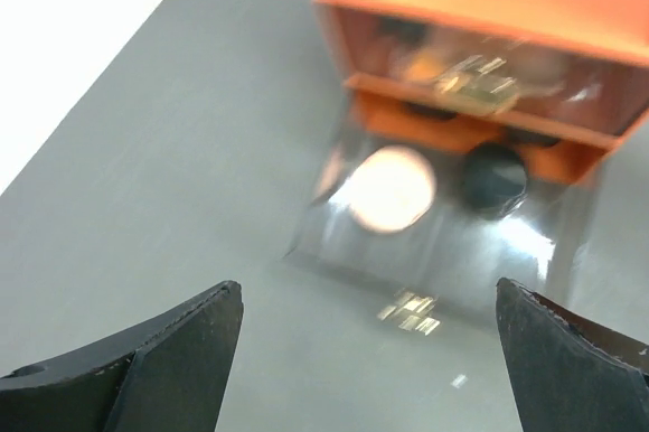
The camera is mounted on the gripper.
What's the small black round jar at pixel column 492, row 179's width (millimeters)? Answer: ~44 mm
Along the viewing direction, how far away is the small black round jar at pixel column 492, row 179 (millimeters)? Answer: ~291 mm
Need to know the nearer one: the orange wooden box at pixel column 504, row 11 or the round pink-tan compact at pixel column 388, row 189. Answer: The orange wooden box
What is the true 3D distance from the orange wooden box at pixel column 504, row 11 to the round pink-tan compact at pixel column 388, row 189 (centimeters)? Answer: ~14.3 cm
